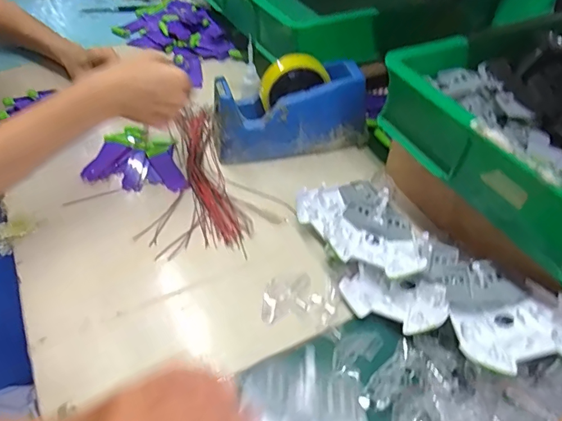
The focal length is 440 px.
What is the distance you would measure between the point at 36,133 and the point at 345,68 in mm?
367

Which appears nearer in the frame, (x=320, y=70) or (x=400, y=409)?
(x=400, y=409)

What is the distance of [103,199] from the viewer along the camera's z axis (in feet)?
1.76

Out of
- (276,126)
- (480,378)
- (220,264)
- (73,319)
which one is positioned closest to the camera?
(480,378)

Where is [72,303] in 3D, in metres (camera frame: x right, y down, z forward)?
(-0.206, 0.092, 0.439)

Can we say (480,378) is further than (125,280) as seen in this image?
No

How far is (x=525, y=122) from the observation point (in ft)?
1.48

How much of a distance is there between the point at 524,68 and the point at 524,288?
23.4 cm

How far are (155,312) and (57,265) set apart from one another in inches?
5.04

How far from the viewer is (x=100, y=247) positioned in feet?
1.59

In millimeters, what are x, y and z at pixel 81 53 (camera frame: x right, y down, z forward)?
(-330, -259, 734)

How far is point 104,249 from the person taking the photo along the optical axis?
484 mm

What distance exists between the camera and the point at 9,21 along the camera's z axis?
2.287 feet

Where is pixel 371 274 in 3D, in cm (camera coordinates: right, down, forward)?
(9.4, 6.6, 45.8)

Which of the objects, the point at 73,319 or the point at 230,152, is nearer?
the point at 73,319

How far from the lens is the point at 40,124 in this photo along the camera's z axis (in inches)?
16.97

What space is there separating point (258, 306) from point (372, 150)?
0.32 metres

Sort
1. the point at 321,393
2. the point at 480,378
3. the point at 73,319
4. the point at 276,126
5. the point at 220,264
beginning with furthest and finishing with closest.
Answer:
the point at 276,126, the point at 220,264, the point at 73,319, the point at 480,378, the point at 321,393

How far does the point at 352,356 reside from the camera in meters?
0.40

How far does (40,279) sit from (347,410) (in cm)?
33.6

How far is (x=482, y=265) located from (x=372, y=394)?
0.16 m

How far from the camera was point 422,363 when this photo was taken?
0.39m

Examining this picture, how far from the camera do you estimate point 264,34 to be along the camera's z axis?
26.73 inches
